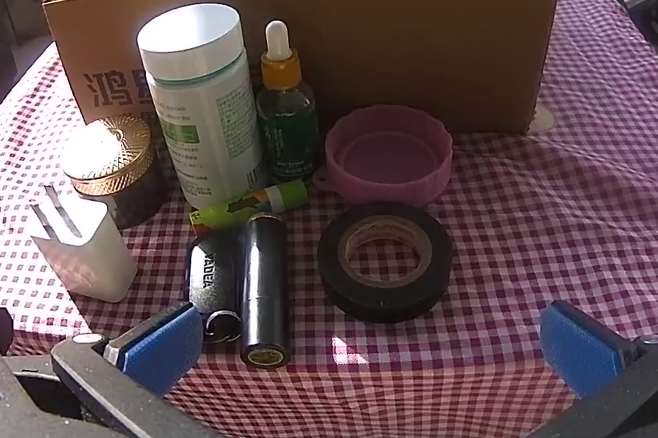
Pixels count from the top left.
To land on the purple lid @ (389, 155), should the black key fob @ (212, 275) move up or down on screen?
up
With respect to the gold-lidded jar @ (116, 158), what is the relative position of the purple lid @ (389, 155) along the camera's left/right, up/down and forward/back axes?
right by 0.142 m; up by 0.003 m; forward by 0.054 m
To get the white bottle @ (201, 102) over to the open cardboard box @ (307, 10), would it have to go right or left in the image?
right
Tell me whether the purple lid @ (389, 155) has to head closer to the camera or farther from the camera to reach the white charger plug @ (84, 250).
closer
Work out the camera-relative left/right, up/down and forward/back move that takes the green dropper bottle @ (286, 109) to the spot where the green tube @ (251, 211) is.
left by 0.019 m; down by 0.052 m; forward by 0.002 m
Across the image, toward the green dropper bottle @ (286, 109), which way does the white charger plug @ (84, 250) need to go? Left or right?
right
